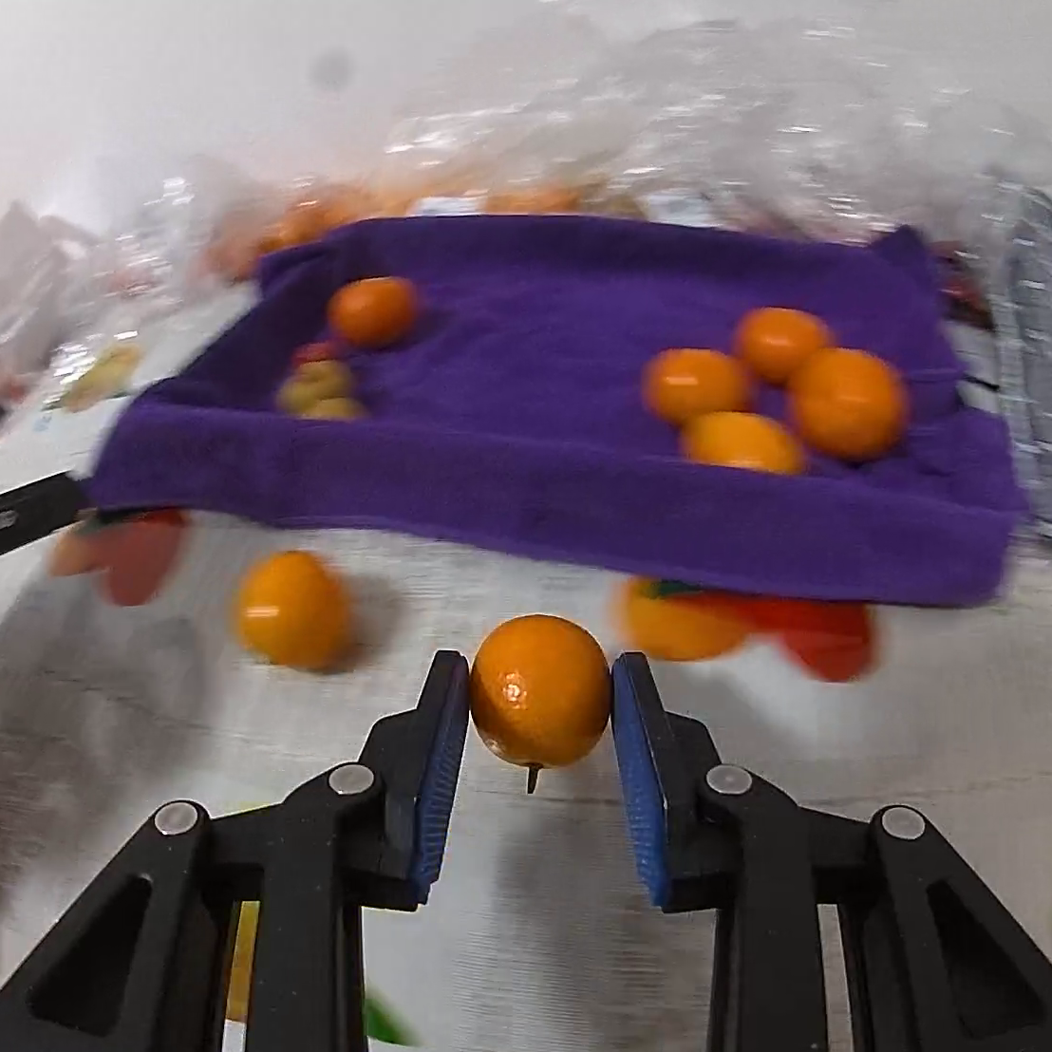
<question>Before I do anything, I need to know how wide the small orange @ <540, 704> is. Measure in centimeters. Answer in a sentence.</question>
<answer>To grasp the small orange @ <540, 704>, the gripper must open about 2.9 cm.</answer>
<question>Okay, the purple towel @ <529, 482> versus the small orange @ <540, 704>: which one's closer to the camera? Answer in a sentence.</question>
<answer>Of the purple towel @ <529, 482> and the small orange @ <540, 704>, nearest the camera position is the small orange.</answer>
